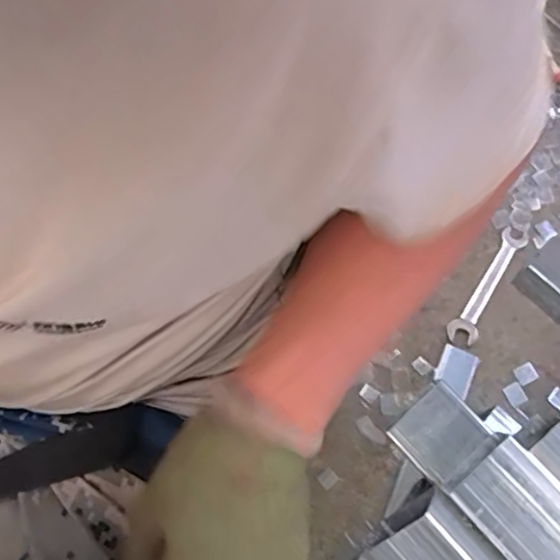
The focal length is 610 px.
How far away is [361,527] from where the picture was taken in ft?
2.646

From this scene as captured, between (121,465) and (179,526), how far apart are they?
11.9 cm

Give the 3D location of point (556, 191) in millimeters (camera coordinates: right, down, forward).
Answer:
(440, -141, 970)

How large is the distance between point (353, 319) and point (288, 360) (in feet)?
0.144

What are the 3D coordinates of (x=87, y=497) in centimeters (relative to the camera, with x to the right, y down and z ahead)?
(-12.9, 14.6, 40.3)

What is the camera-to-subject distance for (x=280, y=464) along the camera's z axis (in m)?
0.332

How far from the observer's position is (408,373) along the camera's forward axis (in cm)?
87.6

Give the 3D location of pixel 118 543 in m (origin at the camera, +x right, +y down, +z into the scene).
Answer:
(-0.108, 0.175, 0.401)

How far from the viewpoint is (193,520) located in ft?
1.020

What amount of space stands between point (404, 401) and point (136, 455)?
526 millimetres

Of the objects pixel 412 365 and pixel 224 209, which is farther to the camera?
pixel 412 365

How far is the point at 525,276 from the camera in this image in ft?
1.636

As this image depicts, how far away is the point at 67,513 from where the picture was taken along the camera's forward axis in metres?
0.396

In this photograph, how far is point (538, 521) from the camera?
13.12 inches

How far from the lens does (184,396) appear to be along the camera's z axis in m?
0.435

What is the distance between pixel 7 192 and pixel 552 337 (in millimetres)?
866

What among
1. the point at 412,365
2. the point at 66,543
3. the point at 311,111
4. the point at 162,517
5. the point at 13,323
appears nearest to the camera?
the point at 311,111

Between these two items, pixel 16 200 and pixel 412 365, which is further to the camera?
pixel 412 365

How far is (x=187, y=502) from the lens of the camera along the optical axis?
1.038 ft

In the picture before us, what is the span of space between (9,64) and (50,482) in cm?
33.3

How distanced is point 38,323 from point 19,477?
0.744 ft

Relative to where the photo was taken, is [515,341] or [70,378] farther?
[515,341]

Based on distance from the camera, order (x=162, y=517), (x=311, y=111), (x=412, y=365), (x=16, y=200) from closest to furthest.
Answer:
(x=311, y=111), (x=16, y=200), (x=162, y=517), (x=412, y=365)
